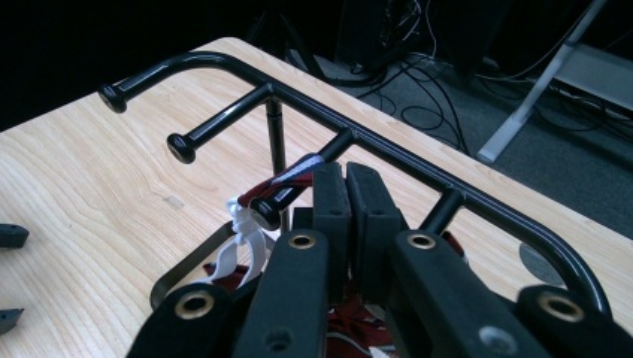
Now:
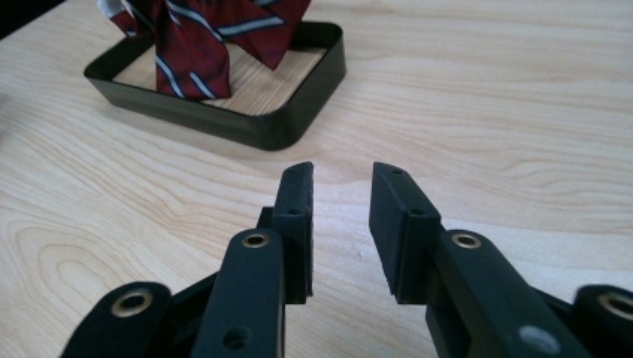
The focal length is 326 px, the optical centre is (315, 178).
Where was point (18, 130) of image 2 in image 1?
[50, 310]
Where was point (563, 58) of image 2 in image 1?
out of view
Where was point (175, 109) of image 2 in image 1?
out of view
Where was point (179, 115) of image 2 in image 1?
out of view
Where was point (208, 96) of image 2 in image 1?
out of view
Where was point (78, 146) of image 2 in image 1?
out of view
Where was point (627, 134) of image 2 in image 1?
out of view
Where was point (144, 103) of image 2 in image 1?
out of view
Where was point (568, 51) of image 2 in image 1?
out of view
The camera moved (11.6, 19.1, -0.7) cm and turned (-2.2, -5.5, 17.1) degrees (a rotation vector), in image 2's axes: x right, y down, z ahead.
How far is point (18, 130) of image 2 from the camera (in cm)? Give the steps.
In image 1: (50, 310)
Lens distortion: small
Without the rotation = (50, 310) rotated by (2.2, 5.5, -17.1) degrees = (145, 350)
Disparity in y = 350 - 130 = 220 px
Pixels from centre = 350 - 178 = 172 px
Depth = (focal length · move down - pixels from centre · move ahead) / disparity = (326 · 19.1 - 172 · (-0.7)) / 220 = (6226.6 - (-120.4)) / 220 = 6347 / 220 = 28.9 cm
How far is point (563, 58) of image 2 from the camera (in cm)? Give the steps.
In image 1: out of view, so can't triangulate
Depth by eye ≈ 19.9 cm
